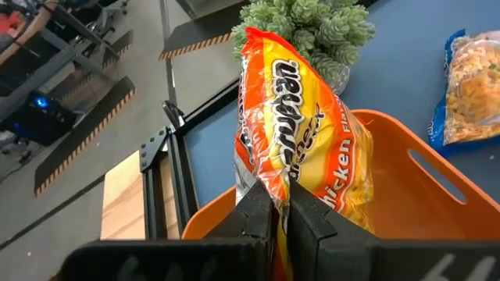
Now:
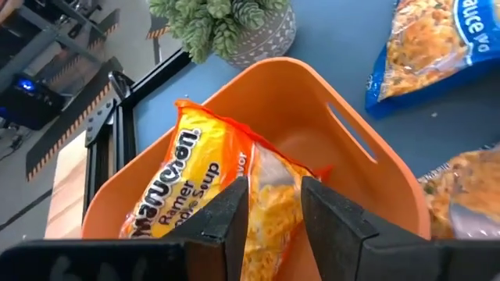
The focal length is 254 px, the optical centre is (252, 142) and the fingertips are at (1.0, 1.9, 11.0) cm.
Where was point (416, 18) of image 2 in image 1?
[472, 75]
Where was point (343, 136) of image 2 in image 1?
[422, 178]
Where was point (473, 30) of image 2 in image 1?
out of view
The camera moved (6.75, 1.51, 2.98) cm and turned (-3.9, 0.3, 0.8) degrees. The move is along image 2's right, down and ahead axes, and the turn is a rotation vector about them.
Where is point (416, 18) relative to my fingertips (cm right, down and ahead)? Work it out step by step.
Same point in image 1: (472, 75)
Lens distortion: small
Corrected for the turn = (472, 75) rotated by (3.9, -0.3, -0.8) degrees = (473, 53)
Shift in x = 473 - 416 = 57 px
Pixels from centre = 473 - 252 = 221 px
Depth = (focal length · move right - pixels from centre · move ahead) / shift = (254 · 6.75 - 221 · 2.98) / 57 = (1714.5 - 658.58) / 57 = 1055.92 / 57 = 18.5 cm
Right of the camera ≈ 12.1 cm
Down from the camera ≈ -9.2 cm
Offset = (right, down, depth) - fingertips = (12.1, -9.2, 18.5) - (1.0, 1.9, 11.0) = (11.1, -11.1, 7.5) cm
Would closing now pinch that exact spot? no
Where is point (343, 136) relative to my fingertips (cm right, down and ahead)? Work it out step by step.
Same point in image 1: (422, 178)
Lens distortion: small
Corrected for the turn = (422, 178) rotated by (3.9, -0.3, -0.8) degrees = (419, 158)
Shift in x = 419 - 343 = 76 px
Pixels from centre = 419 - 252 = 167 px
Depth = (focal length · move right - pixels from centre · move ahead) / shift = (254 · 6.75 - 167 · 2.98) / 76 = (1714.5 - 497.66) / 76 = 1216.84 / 76 = 16.0 cm
Right of the camera = (x - centre x) · depth / focal length = (343 - 252) · 16.0 / 254 = 5.7 cm
Down from the camera = (y - centre y) · depth / focal length = (136 - 142) · 16.0 / 254 = -0.4 cm
Offset = (right, down, depth) - fingertips = (5.7, -0.4, 16.0) - (1.0, 1.9, 11.0) = (4.7, -2.3, 5.0) cm
Would closing now pinch that exact spot? no
